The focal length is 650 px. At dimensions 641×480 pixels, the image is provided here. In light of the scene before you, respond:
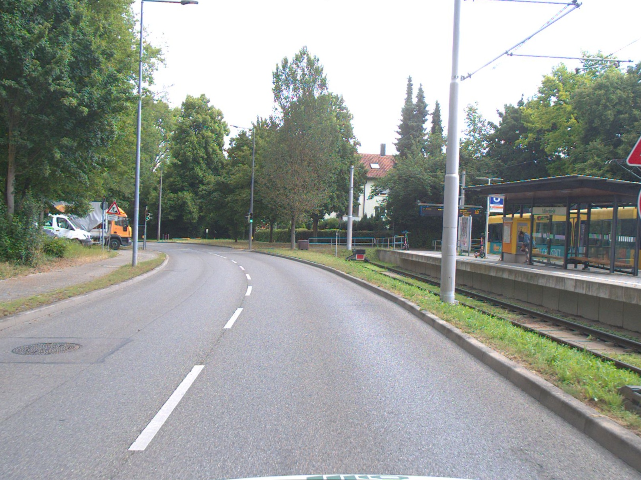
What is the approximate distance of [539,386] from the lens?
6.42 metres

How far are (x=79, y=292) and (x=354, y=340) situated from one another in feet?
25.7

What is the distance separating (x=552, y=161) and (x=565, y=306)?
4201 centimetres

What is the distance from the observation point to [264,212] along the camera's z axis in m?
59.8

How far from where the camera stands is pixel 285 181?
57.9 m

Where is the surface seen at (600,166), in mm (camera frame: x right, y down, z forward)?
(18200, -4541, 41905)

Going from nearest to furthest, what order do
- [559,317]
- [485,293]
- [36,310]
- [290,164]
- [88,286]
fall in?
[36,310] → [88,286] → [559,317] → [485,293] → [290,164]

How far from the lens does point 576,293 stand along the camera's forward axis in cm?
1850

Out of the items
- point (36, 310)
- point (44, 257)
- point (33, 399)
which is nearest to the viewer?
point (33, 399)

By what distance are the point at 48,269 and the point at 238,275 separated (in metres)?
6.86

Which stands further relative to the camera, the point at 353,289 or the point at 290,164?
the point at 290,164

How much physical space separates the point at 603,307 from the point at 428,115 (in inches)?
1944

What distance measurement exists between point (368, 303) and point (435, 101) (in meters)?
54.2

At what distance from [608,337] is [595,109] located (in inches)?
1294

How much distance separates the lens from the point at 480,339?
904 centimetres

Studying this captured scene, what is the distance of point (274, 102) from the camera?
47834 mm

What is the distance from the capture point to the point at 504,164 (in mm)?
61448

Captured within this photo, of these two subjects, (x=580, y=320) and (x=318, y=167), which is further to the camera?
(x=318, y=167)

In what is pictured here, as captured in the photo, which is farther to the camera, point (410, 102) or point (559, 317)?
point (410, 102)

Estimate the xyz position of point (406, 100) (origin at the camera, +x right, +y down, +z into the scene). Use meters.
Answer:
(8.85, -13.71, 66.32)

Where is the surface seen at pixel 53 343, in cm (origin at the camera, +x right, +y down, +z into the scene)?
(-370, 137, 899)

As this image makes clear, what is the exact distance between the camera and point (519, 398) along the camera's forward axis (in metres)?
6.26

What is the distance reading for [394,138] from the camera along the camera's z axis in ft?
221
